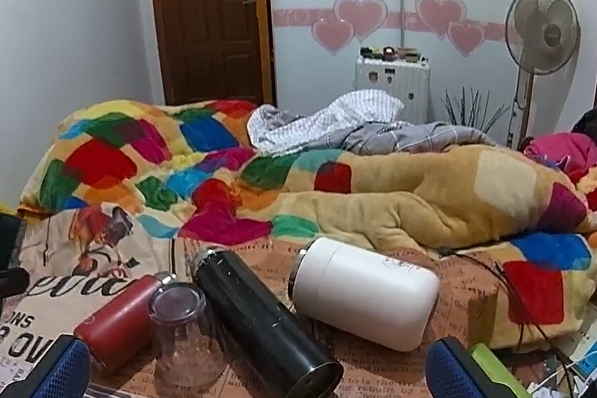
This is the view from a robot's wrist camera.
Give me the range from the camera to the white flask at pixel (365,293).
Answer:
It's roughly 35.3 cm from the lens.
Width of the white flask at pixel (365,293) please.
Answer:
8.0 cm or so.
